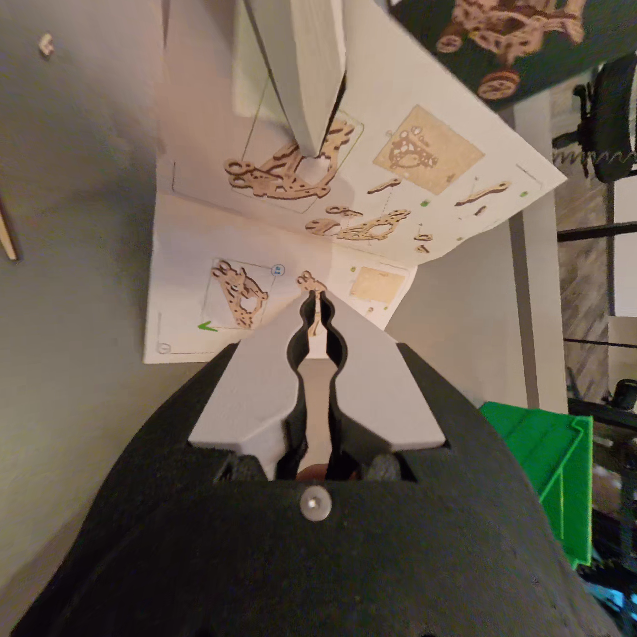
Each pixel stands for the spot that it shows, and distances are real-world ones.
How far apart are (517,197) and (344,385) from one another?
0.444ft

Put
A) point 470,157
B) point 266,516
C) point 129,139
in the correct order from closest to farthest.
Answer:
point 266,516
point 470,157
point 129,139

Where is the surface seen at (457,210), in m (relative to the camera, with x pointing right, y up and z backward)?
(0.075, 0.058, -0.143)

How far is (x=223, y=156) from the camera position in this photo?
0.11 metres

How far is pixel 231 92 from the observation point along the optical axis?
0.287 feet

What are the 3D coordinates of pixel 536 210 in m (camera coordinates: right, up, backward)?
(0.344, 0.170, -0.422)

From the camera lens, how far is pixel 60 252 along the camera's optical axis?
0.12 metres

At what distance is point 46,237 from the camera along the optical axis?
4.75 inches

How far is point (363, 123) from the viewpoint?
0.10m

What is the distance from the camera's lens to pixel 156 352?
0.486 ft

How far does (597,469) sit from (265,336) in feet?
10.31

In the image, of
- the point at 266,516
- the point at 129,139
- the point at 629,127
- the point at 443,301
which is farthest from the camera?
the point at 629,127

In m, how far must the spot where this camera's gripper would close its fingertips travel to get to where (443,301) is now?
0.20

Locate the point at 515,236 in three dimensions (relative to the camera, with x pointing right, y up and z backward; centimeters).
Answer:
(28.6, 11.9, -38.8)

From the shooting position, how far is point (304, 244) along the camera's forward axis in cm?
17.0

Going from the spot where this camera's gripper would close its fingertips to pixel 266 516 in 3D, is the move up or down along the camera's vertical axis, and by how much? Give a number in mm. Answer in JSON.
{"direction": "down", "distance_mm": 50}

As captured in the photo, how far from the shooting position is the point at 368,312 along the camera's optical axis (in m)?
0.22

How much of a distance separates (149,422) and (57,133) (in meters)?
0.14

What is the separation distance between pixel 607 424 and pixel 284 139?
2.64 metres

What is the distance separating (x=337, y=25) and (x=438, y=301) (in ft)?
0.88

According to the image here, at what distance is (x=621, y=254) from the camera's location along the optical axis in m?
3.30

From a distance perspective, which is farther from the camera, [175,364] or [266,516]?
[175,364]

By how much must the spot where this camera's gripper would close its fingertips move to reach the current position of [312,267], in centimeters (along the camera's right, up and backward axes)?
(-0.5, 1.9, -2.7)

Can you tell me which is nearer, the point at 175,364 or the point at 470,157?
the point at 470,157

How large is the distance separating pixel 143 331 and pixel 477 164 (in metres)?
0.18

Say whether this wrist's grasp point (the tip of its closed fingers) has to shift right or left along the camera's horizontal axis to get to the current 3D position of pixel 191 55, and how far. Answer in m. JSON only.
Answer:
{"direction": "left", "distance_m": 0.038}

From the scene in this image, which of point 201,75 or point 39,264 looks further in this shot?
point 39,264
